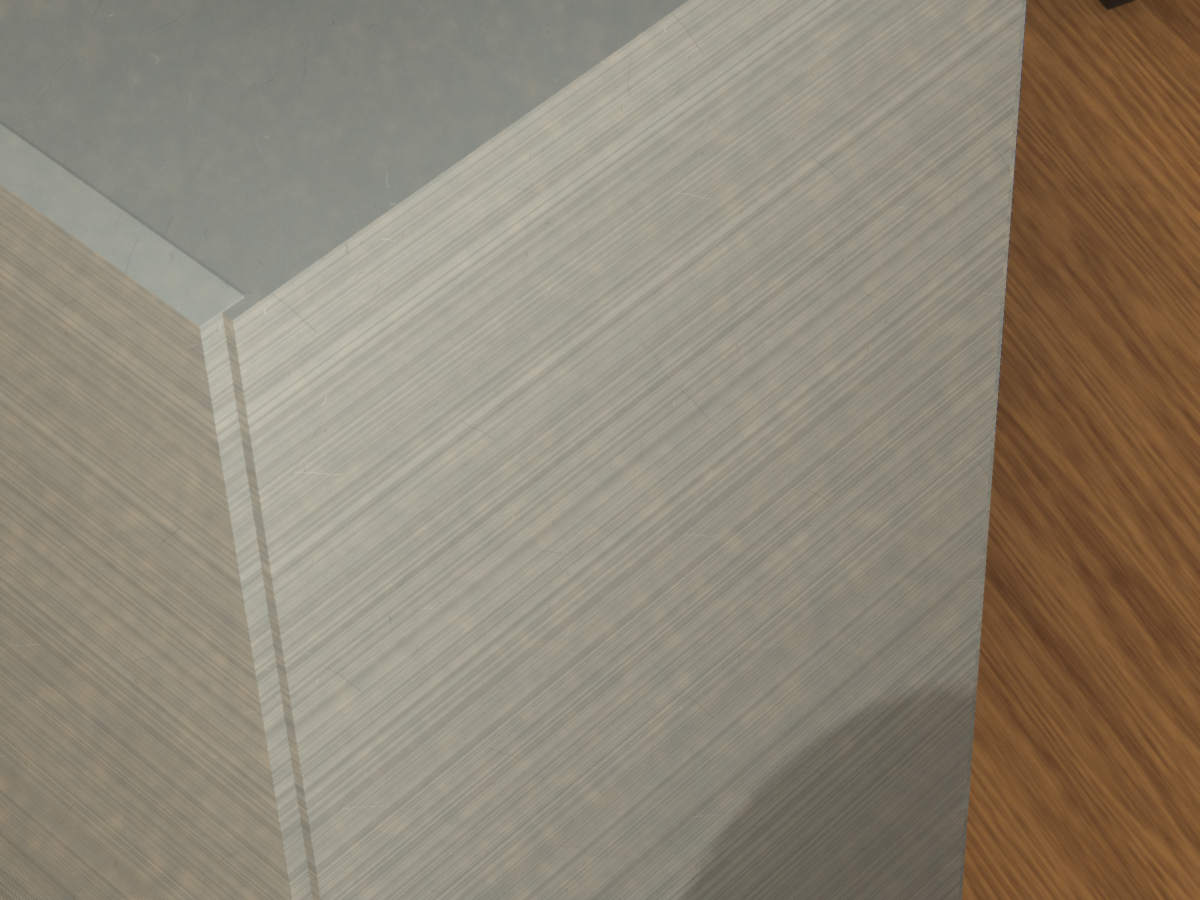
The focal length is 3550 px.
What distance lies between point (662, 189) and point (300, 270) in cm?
12.8

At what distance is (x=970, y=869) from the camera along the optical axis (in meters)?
2.278

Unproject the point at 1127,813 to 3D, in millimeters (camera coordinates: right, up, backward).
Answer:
(343, -236, -2304)

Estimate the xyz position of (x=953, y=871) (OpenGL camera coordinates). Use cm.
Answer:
(12.6, -15.1, -126.8)

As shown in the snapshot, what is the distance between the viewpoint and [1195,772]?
2325 millimetres

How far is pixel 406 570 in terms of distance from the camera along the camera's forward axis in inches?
35.13

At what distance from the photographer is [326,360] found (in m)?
0.820

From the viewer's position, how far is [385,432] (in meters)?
0.853

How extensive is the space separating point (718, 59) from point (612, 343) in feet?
0.264

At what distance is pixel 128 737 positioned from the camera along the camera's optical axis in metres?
0.961

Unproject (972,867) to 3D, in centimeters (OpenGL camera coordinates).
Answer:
(23.9, -26.8, -227.9)

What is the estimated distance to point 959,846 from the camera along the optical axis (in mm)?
1260

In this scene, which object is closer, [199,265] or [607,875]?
[199,265]

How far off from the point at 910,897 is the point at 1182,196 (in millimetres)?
1529

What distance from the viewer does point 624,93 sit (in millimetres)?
855

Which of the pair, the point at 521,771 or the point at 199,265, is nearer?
the point at 199,265

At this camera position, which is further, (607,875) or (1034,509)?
(1034,509)

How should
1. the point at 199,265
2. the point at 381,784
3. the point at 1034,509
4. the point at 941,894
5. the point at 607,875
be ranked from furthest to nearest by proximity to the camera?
1. the point at 1034,509
2. the point at 941,894
3. the point at 607,875
4. the point at 381,784
5. the point at 199,265

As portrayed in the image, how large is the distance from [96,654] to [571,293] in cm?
16.8

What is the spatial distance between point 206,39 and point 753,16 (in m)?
0.136

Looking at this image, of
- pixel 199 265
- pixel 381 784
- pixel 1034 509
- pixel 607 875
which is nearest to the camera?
pixel 199 265

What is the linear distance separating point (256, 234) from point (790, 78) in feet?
0.560

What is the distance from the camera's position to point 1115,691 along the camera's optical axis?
237.4 centimetres
